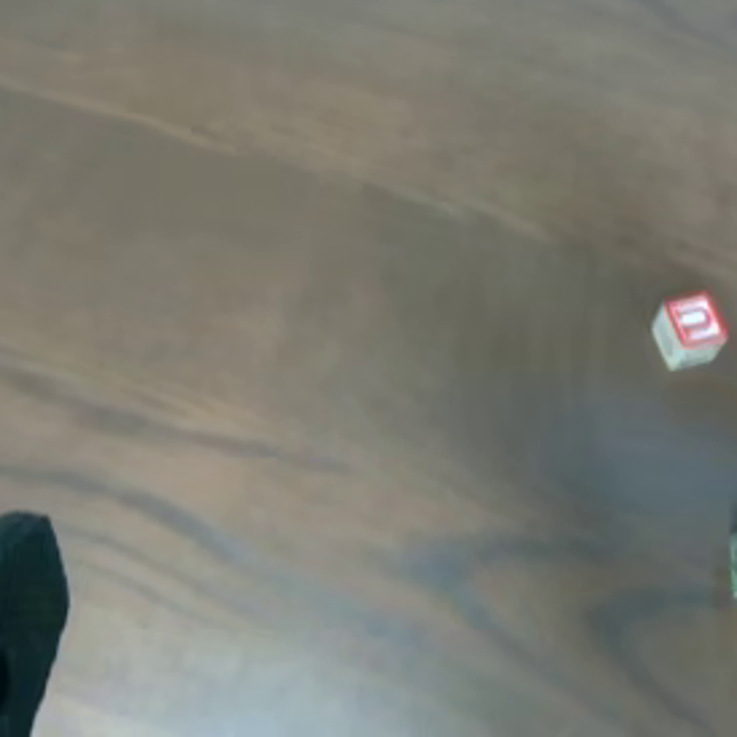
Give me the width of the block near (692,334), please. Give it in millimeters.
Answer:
41
